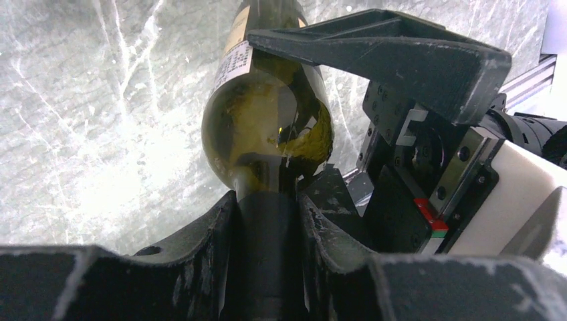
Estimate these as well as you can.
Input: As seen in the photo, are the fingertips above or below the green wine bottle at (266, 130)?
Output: The fingertips appear below the green wine bottle at (266, 130) in the photo.
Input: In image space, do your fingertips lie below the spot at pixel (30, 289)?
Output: No.
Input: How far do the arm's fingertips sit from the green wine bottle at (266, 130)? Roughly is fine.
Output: Estimated at 4 cm.
